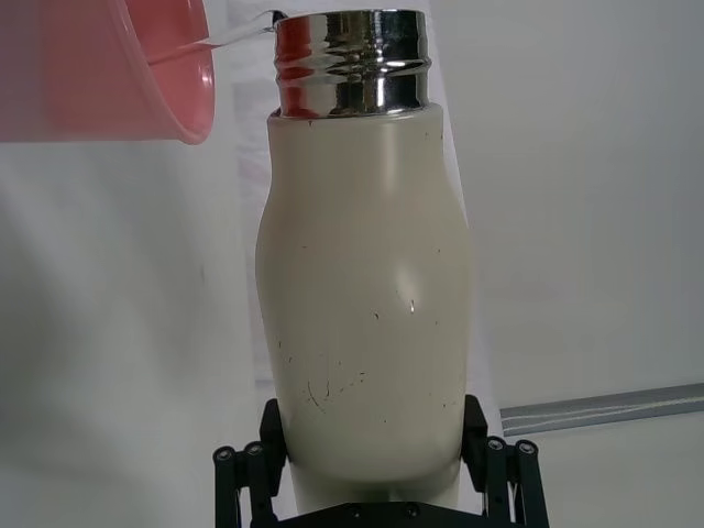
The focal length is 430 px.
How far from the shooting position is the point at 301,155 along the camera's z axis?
0.110 metres

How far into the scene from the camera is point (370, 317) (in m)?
0.118

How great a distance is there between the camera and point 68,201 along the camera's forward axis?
0.646ft

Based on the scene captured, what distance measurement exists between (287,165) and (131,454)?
19.3 centimetres

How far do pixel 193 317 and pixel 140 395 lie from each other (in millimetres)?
106

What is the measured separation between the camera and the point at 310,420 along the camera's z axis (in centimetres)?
13.9

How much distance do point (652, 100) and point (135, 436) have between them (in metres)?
0.937

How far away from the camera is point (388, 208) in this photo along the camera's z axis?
110 mm

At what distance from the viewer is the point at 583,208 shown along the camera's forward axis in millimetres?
779

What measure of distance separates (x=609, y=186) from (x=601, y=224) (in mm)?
71

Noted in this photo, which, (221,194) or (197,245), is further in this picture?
(221,194)

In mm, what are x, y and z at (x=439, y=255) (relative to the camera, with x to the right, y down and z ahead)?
(23, -4, 118)

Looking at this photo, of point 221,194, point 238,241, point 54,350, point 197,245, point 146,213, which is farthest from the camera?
point 238,241

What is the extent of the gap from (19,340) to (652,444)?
3.116 feet

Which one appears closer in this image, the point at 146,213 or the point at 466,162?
the point at 146,213

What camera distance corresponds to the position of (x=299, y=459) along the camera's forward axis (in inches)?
5.86

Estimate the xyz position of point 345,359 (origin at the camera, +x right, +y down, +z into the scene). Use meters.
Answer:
(-0.003, 0.025, 0.125)

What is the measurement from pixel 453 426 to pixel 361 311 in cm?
5.9

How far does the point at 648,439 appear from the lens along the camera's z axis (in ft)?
2.551

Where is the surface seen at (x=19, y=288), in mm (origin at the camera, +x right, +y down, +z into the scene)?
(-126, 7, 160)

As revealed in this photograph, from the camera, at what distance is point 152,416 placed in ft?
0.830

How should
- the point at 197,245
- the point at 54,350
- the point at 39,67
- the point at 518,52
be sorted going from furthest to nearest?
the point at 518,52 > the point at 197,245 > the point at 54,350 > the point at 39,67
